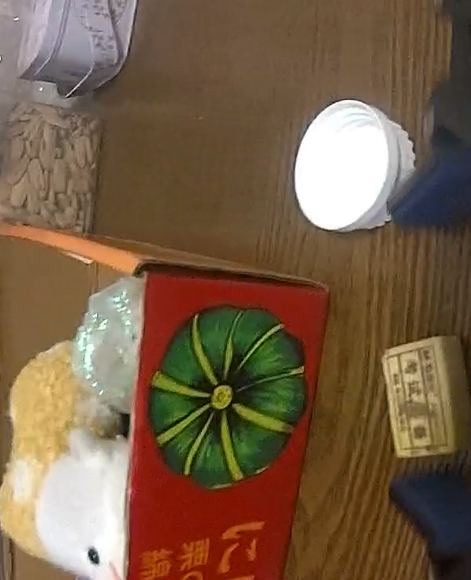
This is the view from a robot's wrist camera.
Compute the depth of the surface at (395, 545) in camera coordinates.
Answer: That's 16.3cm.
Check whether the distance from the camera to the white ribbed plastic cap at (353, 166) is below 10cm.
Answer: No.
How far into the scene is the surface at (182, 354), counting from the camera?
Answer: It's roughly 16.4cm from the lens.
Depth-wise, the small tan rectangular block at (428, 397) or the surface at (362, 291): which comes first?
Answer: The small tan rectangular block at (428, 397).
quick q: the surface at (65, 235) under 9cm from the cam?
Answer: No.
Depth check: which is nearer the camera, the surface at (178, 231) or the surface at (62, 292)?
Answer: the surface at (178, 231)
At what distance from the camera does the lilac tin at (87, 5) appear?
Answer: The lilac tin at (87, 5) sits about 34.8cm away.
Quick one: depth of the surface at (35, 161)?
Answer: Somewhere near 36.9cm.
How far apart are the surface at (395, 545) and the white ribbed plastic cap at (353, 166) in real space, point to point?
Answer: Somewhere around 11.7cm.
